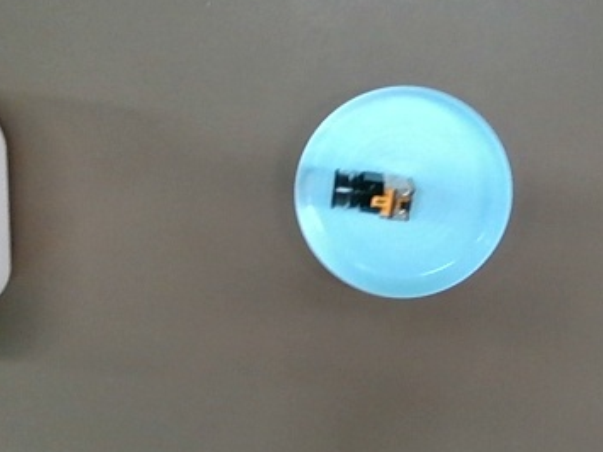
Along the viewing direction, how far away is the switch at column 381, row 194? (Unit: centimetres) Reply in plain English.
In camera coordinates, the switch at column 381, row 194 has a depth of 55.0 centimeters.
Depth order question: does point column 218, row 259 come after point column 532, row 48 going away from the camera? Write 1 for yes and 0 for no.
1
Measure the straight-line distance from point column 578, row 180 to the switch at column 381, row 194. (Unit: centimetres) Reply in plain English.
A straight line from point column 578, row 180 to the switch at column 381, row 194 would be 17.2 centimeters long.
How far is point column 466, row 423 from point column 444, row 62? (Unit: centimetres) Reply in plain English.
The distance of point column 466, row 423 from point column 444, row 62 is about 34.1 centimeters.
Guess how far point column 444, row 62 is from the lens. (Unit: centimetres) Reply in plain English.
The scene depth at point column 444, row 62 is 53.9 centimeters.
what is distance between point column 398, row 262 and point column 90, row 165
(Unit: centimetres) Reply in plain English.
Measured in 3D, the distance from point column 398, row 262 to point column 90, row 165 is 28.7 centimeters.
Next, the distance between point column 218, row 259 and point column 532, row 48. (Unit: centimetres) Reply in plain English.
A straight line from point column 218, row 259 to point column 532, row 48 would be 33.0 centimeters long.
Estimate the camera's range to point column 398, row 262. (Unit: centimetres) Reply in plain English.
Point column 398, row 262 sits 58.1 centimeters from the camera.
